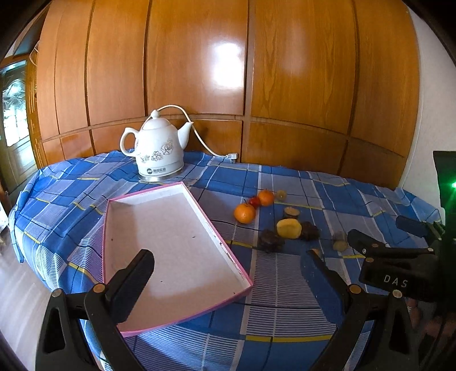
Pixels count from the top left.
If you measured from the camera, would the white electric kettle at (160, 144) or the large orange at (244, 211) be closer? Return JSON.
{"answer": "large orange"}

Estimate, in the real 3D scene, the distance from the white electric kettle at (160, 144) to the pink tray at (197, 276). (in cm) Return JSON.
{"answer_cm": 35.0}

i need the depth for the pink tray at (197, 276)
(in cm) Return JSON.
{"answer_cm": 23.4}

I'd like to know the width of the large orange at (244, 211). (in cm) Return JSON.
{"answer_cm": 4.1}

